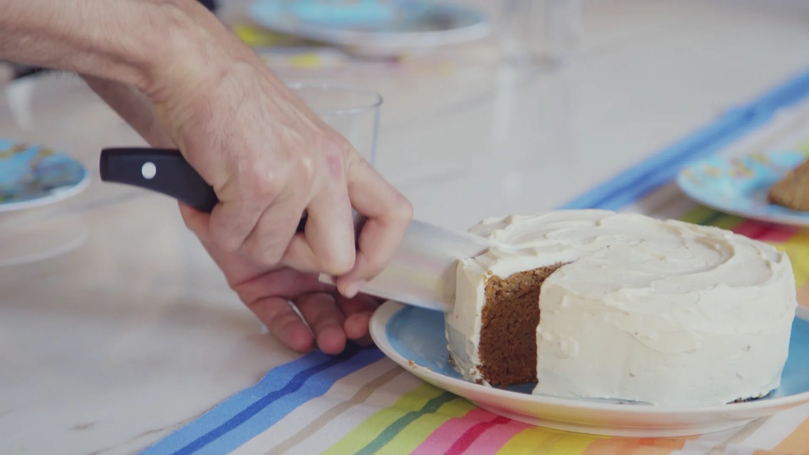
the knife measured width:
4 cm
the black knife handle at pixel (x=162, y=175) longest visible dimension:
12 cm
the cake at pixel (x=622, y=309) tip-to-tip length:
19 cm
measured depth of the brown sponge cake at pixel (x=512, y=327):
87 cm
the black knife handle at pixel (x=162, y=175) distance from lens:
80 cm
